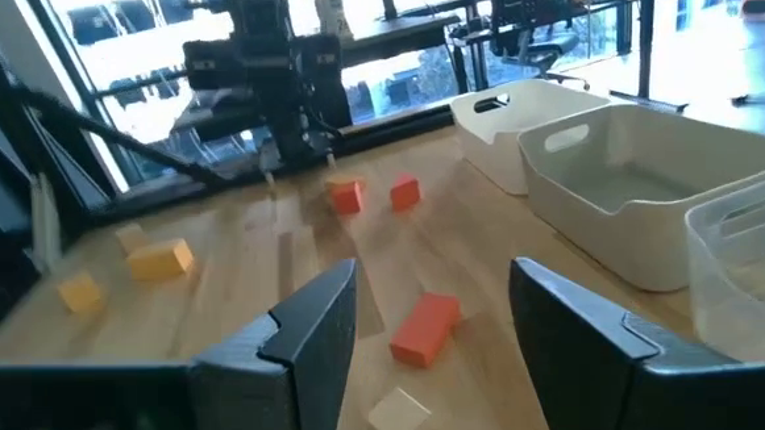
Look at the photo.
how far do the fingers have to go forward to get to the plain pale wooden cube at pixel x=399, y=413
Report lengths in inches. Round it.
Something like 4 inches.
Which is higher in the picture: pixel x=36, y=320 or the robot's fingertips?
In the picture, the robot's fingertips appear higher than pixel x=36, y=320.
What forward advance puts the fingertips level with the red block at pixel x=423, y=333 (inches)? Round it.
Estimated 6 inches.
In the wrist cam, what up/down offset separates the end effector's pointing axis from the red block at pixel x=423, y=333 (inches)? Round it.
Target offset 6 inches down.
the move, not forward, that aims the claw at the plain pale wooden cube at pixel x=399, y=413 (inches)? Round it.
Shift 0 inches left and 7 inches down.
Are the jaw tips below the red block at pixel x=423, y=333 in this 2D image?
No.
